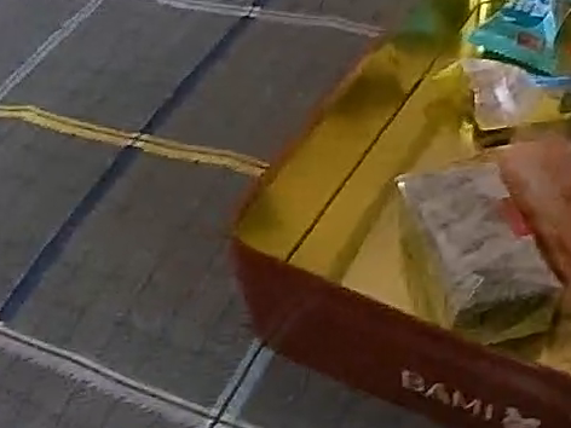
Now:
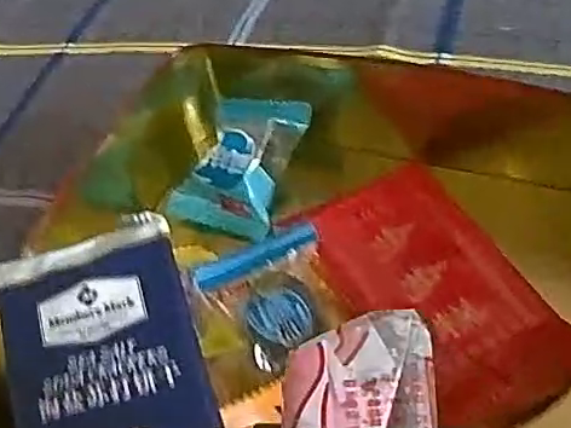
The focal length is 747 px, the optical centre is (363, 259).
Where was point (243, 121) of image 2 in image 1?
out of view
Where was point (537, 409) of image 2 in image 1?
out of view
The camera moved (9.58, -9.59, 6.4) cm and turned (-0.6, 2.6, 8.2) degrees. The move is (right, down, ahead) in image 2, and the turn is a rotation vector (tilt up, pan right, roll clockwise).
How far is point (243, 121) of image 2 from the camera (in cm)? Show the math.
Match in image 1: out of view, so can't triangulate
Estimated depth ≈ 28.2 cm
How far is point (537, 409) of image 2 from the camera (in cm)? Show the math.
Match in image 1: out of view, so can't triangulate
Estimated depth ≈ 22.0 cm
